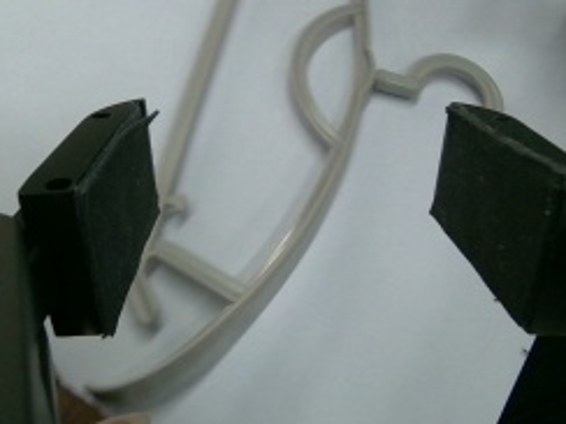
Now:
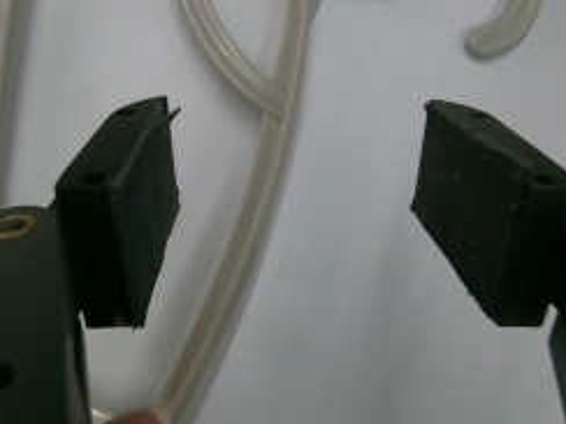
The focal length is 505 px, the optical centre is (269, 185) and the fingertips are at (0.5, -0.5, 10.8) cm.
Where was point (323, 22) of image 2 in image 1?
[369, 114]
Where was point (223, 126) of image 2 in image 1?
[305, 157]
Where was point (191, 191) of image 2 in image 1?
[270, 201]
